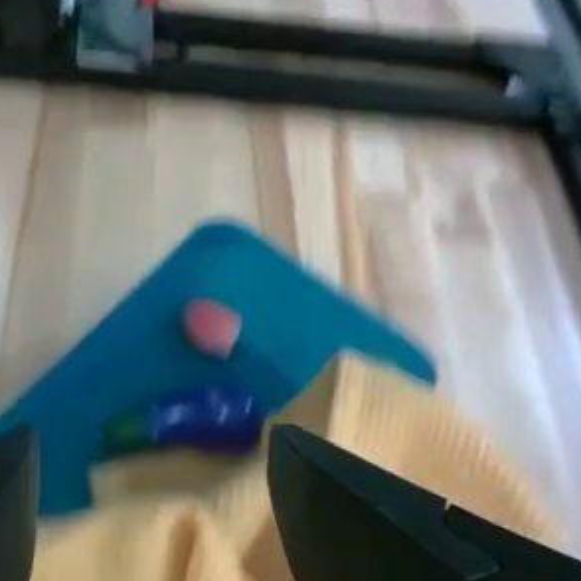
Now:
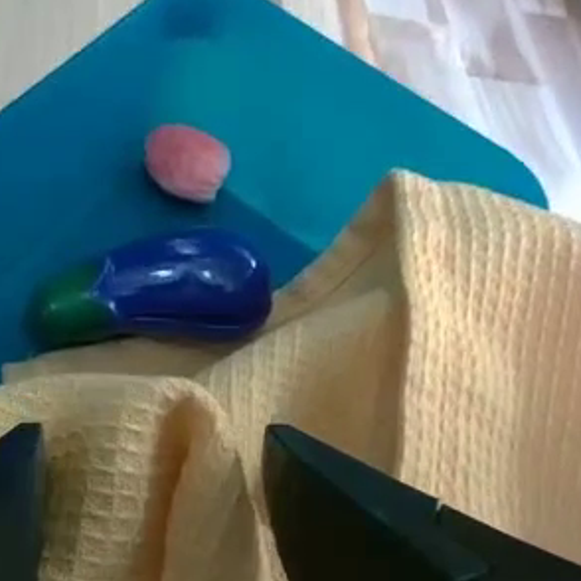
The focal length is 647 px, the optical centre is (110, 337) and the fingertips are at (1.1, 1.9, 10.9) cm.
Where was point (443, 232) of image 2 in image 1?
[357, 408]
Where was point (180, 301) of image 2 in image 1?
[199, 432]
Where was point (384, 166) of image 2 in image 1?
[336, 341]
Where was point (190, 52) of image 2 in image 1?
[215, 258]
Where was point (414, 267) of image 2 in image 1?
[337, 428]
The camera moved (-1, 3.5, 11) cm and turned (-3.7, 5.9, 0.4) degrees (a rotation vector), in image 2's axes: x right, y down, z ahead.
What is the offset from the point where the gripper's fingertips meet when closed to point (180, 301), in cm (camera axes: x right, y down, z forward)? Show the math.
Match in image 1: (199, 432)
Lens distortion: small
Corrected for the turn = (199, 432) rotated by (3.7, -5.9, -0.4) degrees = (132, 389)
Disparity in y = 389 - 301 = 88 px
Pixels from centre = 389 - 337 = 52 px
Depth = (focal length * move down - pixels from centre * move ahead) / disparity = (647 * 3.5 - 52 * 11) / 88 = (2264.5 - 572) / 88 = 1692.5 / 88 = 19.2 cm
Right of the camera = (x - centre x) * depth / focal length = (180 - 110) * 19.2 / 647 = 2.1 cm
Down from the camera = (y - centre y) * depth / focal length = (301 - 337) * 19.2 / 647 = -1.1 cm
Offset = (right, down, depth) - fingertips = (2.1, -1.1, 19.2) - (1.1, 1.9, 10.9) = (1.0, -3.0, 8.3) cm
Between the fingers? no
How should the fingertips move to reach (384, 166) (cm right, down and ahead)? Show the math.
Match in image 1: (336, 341)
Lens distortion: small
Corrected for the turn = (336, 341) rotated by (3.7, -5.9, -0.4) degrees = (264, 298)
Disparity in y = 298 - 166 = 132 px
Pixels from centre = 298 - 337 = -39 px
Depth = (focal length * move down - pixels from centre * move ahead) / disparity = (647 * 3.5 - (-39) * 11) / 132 = (2264.5 - (-429)) / 132 = 2693.5 / 132 = 20.4 cm
Right of the camera = (x - centre x) * depth / focal length = (384 - 110) * 20.4 / 647 = 8.6 cm
Down from the camera = (y - centre y) * depth / focal length = (166 - 337) * 20.4 / 647 = -5.4 cm
Offset = (right, down, depth) - fingertips = (8.6, -5.4, 20.4) - (1.1, 1.9, 10.9) = (7.5, -7.3, 9.5) cm
Between the fingers? no
